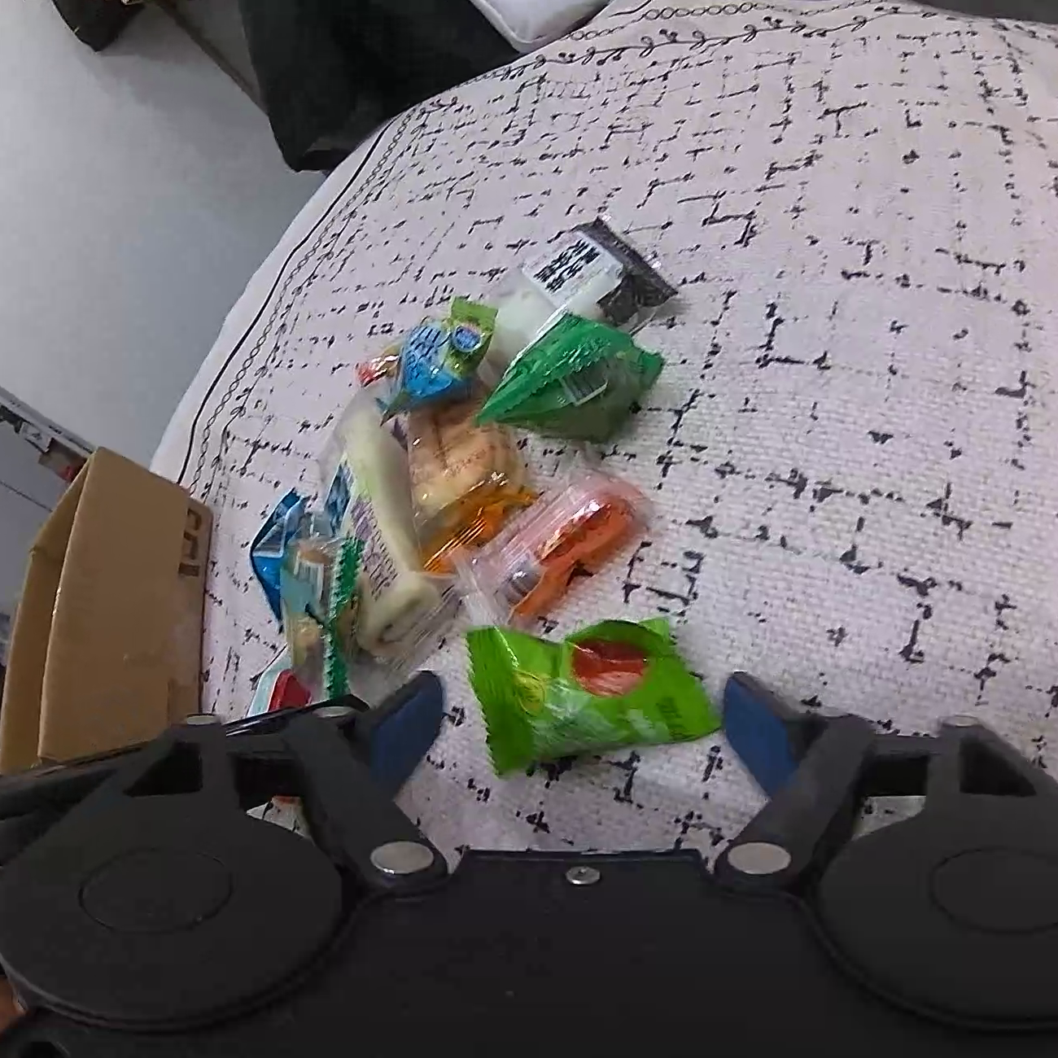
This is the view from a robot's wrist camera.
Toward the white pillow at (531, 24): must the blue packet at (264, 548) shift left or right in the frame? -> right
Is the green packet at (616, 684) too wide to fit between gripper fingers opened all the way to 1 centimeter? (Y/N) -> Y
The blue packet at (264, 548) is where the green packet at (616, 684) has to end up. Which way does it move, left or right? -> left
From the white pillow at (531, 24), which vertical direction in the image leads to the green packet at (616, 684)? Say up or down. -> down
